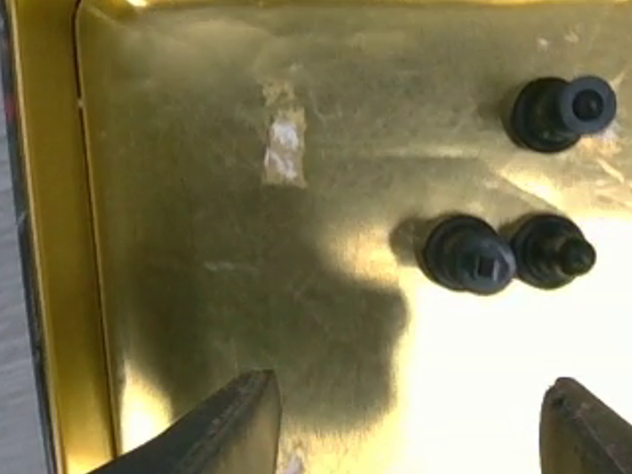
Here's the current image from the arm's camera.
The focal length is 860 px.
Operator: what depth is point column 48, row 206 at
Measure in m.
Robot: 0.174
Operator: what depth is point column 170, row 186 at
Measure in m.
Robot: 0.215
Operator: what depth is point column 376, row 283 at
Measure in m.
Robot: 0.216
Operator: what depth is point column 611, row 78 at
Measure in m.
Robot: 0.211
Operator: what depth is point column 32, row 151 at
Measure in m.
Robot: 0.169
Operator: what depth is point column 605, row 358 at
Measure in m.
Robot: 0.215
